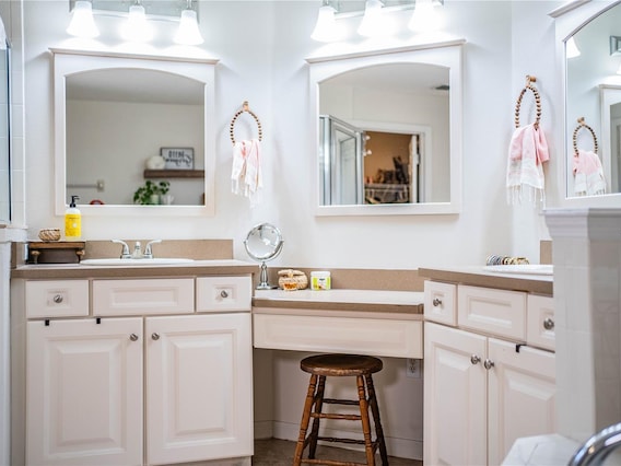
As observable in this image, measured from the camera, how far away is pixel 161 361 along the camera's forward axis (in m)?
2.54

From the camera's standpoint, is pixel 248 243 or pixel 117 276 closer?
pixel 117 276

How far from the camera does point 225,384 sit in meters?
2.59

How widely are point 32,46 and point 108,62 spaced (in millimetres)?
349

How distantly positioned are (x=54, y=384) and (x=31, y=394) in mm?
94

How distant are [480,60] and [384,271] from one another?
1.05 m

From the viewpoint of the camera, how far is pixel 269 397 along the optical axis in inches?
121

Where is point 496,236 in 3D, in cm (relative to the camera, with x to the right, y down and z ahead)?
(83, 2, 276)

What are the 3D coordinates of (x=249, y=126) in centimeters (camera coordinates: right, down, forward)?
(-30, -53, 309)

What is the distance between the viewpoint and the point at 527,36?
2674mm

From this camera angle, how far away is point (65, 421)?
2484 mm

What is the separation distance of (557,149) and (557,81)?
273 millimetres

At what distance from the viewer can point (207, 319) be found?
8.46 ft

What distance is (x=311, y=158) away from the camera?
9.96ft

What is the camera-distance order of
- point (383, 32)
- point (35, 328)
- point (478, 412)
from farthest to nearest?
point (383, 32)
point (35, 328)
point (478, 412)

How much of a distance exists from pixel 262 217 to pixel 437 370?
1214 mm

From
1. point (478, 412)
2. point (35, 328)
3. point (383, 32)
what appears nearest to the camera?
point (478, 412)

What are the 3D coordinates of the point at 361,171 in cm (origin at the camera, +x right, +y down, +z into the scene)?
(24, -29, 293)

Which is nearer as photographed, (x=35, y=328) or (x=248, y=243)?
(x=35, y=328)

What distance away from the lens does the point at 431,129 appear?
9.33ft

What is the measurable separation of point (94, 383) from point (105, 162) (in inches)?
42.4

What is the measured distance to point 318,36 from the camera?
3.00 meters

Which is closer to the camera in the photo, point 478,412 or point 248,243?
point 478,412
